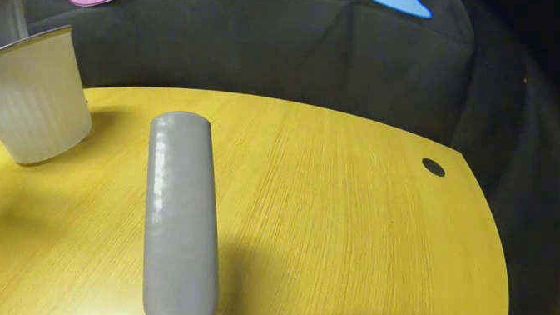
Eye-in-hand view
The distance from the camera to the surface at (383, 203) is 0.313 m.
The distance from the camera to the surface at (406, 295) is 0.208 m.
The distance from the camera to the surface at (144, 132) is 0.391 m.
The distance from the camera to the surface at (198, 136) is 0.149 m.
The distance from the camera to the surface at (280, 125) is 0.447 m.
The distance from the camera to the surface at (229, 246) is 0.225 m.
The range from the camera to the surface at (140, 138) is 0.370 m.
